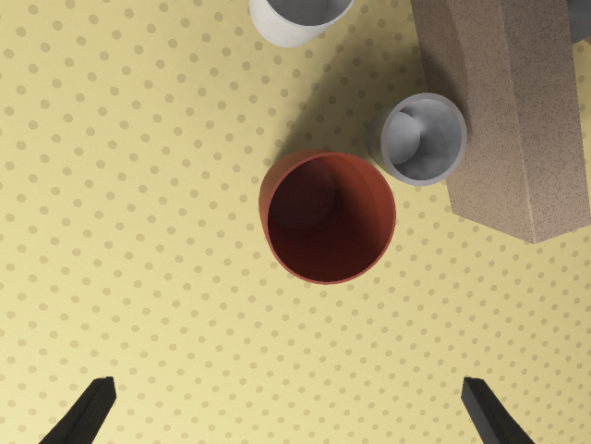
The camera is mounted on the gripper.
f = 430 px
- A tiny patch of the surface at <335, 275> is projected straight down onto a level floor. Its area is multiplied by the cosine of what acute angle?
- 90 deg
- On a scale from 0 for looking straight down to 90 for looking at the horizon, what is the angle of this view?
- 16 deg
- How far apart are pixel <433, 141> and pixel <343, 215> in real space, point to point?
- 0.067 meters
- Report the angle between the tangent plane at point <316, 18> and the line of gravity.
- 90 deg
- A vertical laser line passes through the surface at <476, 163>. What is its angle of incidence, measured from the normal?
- 90 deg
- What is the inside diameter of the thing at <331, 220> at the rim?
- 0.054 meters
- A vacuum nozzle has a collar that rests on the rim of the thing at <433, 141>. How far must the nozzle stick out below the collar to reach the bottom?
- 0.038 meters
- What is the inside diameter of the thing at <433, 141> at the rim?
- 0.041 meters
